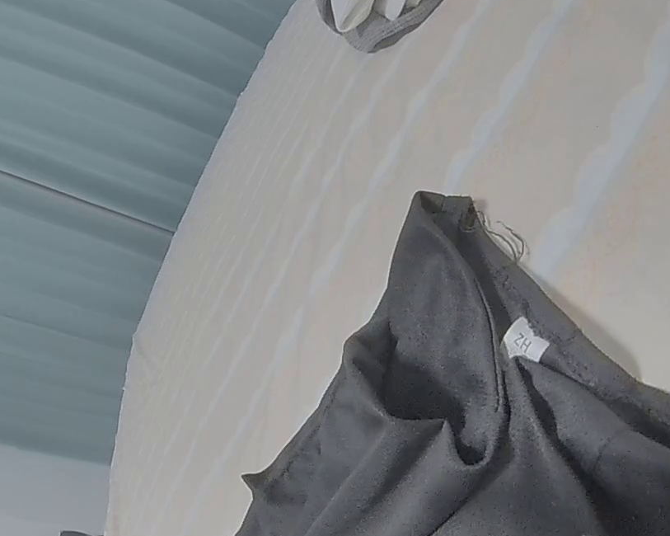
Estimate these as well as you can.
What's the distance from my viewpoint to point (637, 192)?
127 mm.
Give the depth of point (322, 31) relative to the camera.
615 mm.
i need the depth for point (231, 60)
1449 mm.
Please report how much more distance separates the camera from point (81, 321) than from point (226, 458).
1437 mm.
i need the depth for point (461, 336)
156 mm.
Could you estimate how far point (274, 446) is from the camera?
280 mm.
